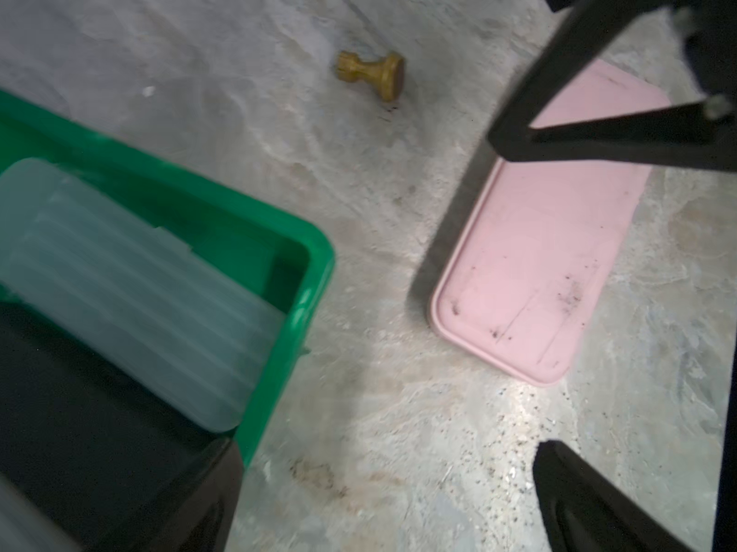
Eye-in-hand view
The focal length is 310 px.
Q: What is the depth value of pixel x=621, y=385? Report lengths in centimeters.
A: 19.1 centimeters
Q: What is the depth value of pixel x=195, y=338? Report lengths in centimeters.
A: 21.2 centimeters
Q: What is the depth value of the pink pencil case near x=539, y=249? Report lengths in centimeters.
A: 17.9 centimeters
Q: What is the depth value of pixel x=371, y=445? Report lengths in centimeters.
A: 20.3 centimeters
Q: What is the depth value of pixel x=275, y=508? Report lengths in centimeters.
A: 20.4 centimeters
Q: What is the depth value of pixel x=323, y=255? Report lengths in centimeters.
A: 16.3 centimeters
